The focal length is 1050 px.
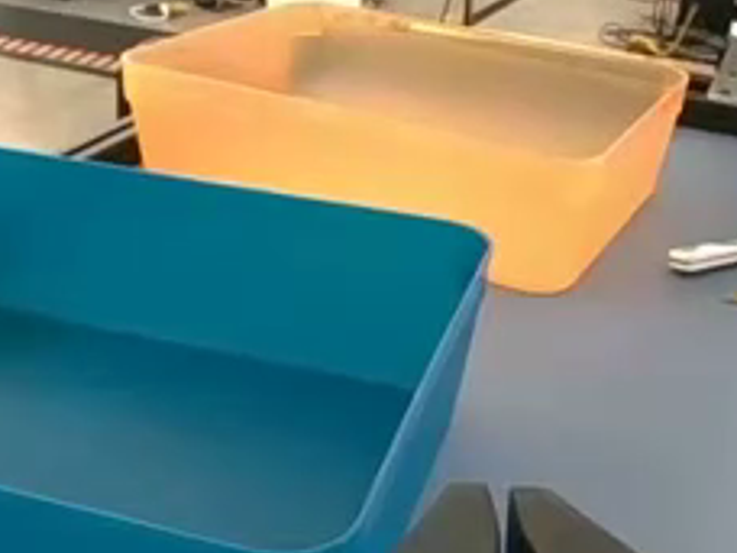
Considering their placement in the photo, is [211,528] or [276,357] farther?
[276,357]

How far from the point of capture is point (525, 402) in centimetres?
39.3

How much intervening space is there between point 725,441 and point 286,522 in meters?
0.164

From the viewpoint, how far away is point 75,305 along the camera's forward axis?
0.422 m

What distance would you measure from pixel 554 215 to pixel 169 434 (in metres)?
0.194

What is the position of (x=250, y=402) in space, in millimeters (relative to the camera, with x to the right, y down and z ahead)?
(-43, 46, 381)

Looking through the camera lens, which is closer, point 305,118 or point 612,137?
point 305,118

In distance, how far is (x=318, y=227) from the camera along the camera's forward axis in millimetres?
383

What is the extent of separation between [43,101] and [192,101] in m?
3.031

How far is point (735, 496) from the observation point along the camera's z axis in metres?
0.345

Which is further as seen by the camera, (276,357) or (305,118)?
(305,118)

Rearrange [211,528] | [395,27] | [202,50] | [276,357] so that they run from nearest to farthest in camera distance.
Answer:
1. [211,528]
2. [276,357]
3. [202,50]
4. [395,27]

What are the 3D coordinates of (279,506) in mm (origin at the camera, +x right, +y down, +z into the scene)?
(-28, 73, 329)

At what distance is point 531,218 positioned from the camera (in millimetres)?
459

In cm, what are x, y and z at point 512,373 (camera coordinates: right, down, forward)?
(5.7, 3.8, 41.0)

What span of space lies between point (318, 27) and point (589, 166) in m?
0.287

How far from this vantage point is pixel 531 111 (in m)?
0.620

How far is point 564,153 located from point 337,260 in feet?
0.882

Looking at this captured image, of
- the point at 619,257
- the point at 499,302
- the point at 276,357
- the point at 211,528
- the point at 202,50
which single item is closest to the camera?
the point at 211,528

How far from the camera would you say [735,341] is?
441 millimetres

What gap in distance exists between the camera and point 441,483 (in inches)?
13.59

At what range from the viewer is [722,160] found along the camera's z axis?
2.108ft

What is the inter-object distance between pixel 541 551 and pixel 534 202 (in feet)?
1.239
